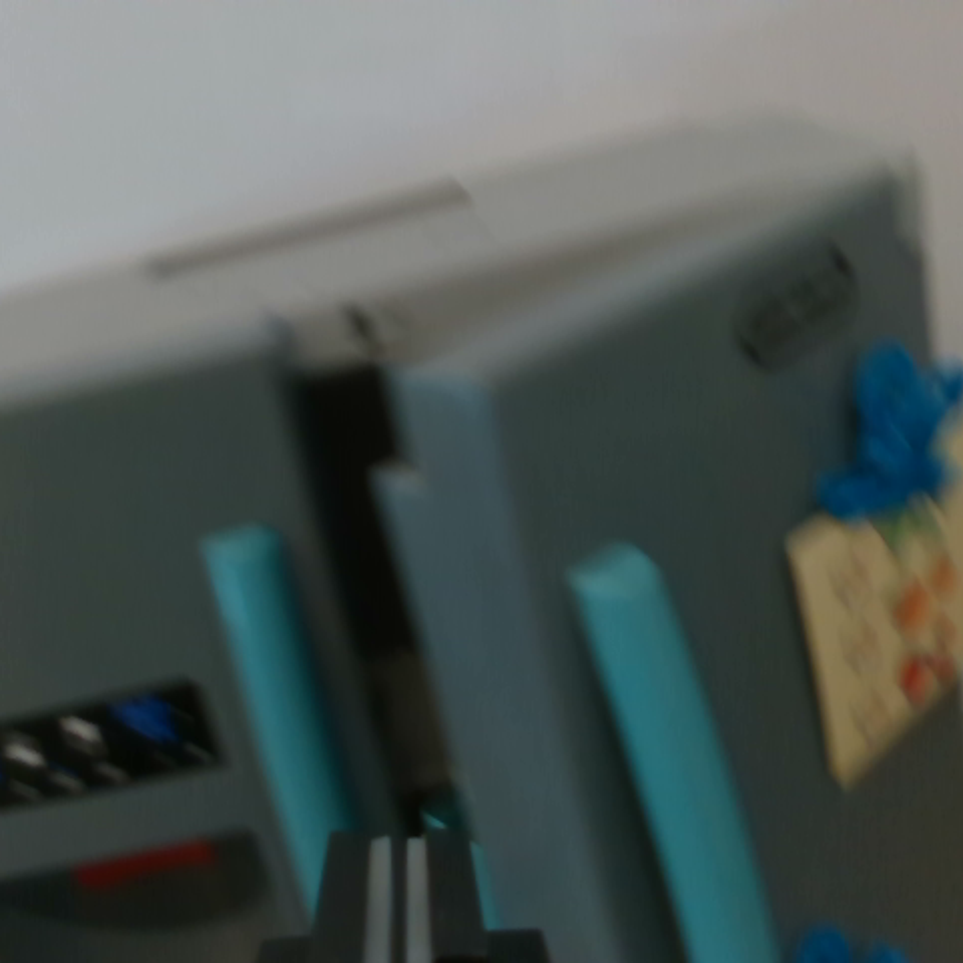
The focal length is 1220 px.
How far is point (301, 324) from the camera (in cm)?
31.1
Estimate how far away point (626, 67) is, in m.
0.474
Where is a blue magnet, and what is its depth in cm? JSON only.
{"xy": [893, 432], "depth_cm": 30.0}
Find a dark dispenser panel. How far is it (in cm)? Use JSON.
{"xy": [61, 753], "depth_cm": 31.7}
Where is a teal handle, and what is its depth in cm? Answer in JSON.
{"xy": [265, 693], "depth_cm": 30.1}
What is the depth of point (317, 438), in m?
0.310
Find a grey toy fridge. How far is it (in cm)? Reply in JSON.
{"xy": [51, 562], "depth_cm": 30.0}
